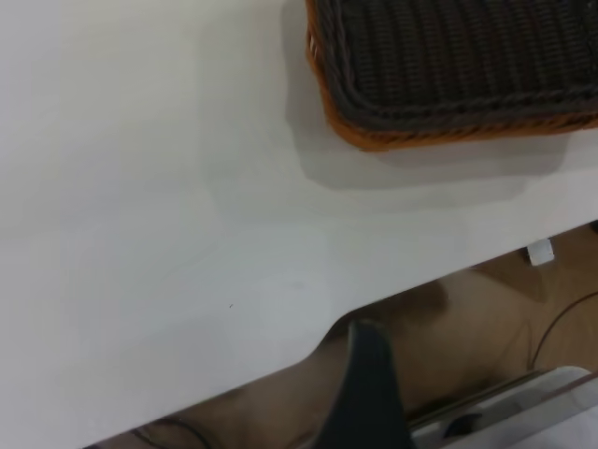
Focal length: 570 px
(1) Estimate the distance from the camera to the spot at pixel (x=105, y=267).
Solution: 471 mm
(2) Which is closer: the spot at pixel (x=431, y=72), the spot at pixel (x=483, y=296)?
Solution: The spot at pixel (x=431, y=72)
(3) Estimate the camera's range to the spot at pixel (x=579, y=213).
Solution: 532 mm
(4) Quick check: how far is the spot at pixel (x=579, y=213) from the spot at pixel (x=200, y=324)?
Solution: 356 mm
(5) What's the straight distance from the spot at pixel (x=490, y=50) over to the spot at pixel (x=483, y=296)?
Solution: 923 mm
